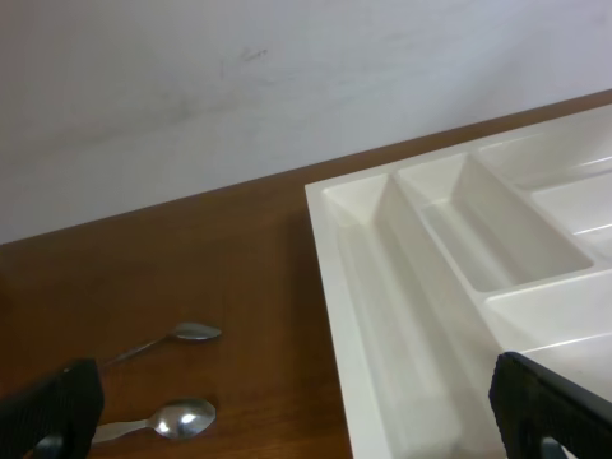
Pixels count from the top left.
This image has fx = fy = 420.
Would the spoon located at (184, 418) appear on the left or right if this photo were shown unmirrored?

left

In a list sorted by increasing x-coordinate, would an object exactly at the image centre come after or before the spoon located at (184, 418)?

after

